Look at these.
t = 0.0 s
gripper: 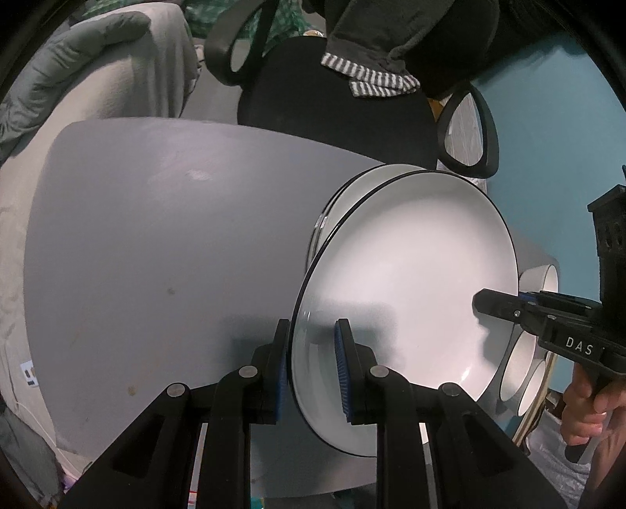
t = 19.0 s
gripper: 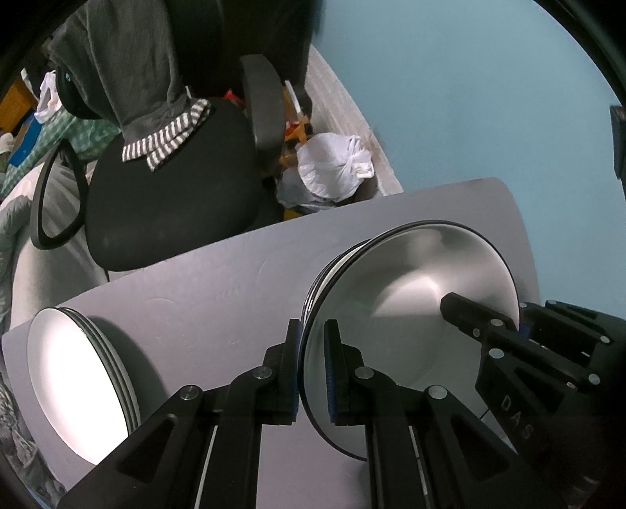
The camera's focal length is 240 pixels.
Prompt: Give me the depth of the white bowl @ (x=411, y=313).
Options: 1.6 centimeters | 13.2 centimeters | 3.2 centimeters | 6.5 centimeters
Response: 13.2 centimeters

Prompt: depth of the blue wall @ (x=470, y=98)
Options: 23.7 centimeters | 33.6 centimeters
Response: 23.7 centimeters

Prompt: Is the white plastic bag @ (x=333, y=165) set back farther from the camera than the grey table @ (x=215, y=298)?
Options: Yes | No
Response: Yes

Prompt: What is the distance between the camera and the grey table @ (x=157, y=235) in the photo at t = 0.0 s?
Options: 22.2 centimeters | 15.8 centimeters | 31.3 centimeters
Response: 15.8 centimeters

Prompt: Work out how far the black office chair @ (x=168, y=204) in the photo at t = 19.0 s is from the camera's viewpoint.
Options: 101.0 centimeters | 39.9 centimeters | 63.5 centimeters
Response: 39.9 centimeters

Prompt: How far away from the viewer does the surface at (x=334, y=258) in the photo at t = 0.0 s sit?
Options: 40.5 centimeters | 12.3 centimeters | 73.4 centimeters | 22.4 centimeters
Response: 12.3 centimeters

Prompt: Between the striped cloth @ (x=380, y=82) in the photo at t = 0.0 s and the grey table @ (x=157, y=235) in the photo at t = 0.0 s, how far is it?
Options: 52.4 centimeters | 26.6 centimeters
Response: 52.4 centimeters

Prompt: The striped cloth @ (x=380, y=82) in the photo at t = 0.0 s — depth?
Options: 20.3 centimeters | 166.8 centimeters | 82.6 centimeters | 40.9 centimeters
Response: 40.9 centimeters

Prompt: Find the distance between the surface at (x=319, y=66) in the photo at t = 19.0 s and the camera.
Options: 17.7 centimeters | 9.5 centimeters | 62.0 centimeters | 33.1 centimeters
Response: 62.0 centimeters

